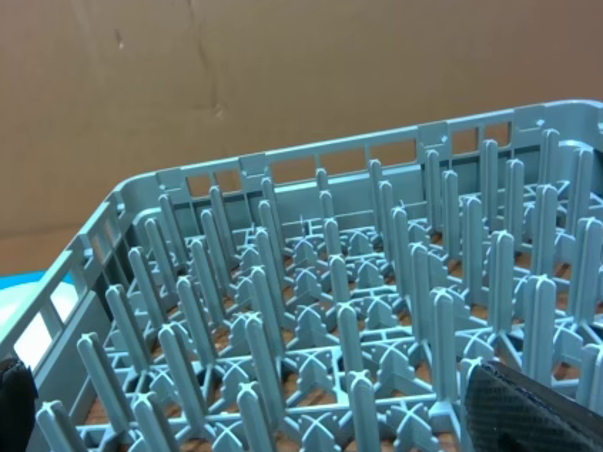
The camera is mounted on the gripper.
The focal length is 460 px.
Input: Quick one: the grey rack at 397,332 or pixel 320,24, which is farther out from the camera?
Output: pixel 320,24
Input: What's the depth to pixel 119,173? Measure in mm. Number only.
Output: 627
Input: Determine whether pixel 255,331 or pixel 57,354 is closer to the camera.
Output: pixel 255,331
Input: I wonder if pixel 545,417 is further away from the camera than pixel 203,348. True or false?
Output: false
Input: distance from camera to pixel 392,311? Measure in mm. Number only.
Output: 375
